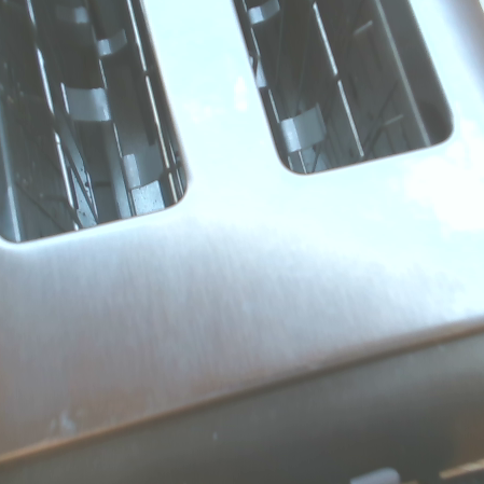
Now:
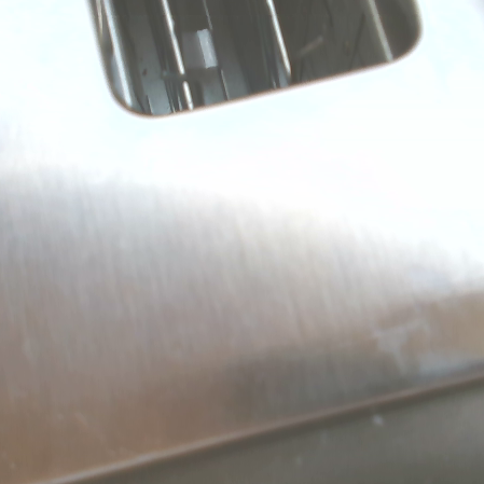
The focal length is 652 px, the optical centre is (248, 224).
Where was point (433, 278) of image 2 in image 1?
[468, 268]
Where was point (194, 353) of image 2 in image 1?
[337, 310]
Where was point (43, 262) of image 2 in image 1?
[247, 259]
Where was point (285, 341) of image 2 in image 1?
[387, 303]
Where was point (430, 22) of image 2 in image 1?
[459, 121]
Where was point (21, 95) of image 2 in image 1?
[225, 163]
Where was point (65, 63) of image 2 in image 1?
[250, 143]
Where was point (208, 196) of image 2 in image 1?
[339, 222]
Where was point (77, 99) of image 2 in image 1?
[258, 165]
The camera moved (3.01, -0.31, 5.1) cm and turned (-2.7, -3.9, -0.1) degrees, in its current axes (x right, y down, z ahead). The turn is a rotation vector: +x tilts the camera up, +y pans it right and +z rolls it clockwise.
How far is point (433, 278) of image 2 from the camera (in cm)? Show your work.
In image 1: (468, 268)
Lens distortion: small
Without the rotation = (468, 268) rotated by (2.7, 3.9, 0.1) degrees = (518, 238)
Shift in x = 518 - 433 = 85 px
Pixels from centre = 518 - 248 = 270 px
Depth = (focal length * move right - pixels from centre * move ahead) / shift = (652 * 3.01 - 270 * 5.1) / 85 = (1962.52 - 1377) / 85 = 585.52 / 85 = 6.9 cm
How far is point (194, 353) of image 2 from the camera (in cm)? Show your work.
In image 1: (337, 310)
Lens distortion: small
Without the rotation = (337, 310) rotated by (2.7, 3.9, 0.1) degrees = (382, 280)
Shift in x = 382 - 194 = 188 px
Pixels from centre = 382 - 248 = 134 px
Depth = (focal length * move right - pixels from centre * move ahead) / shift = (652 * 3.01 - 134 * 5.1) / 188 = (1962.52 - 683.4) / 188 = 1279.12 / 188 = 6.8 cm
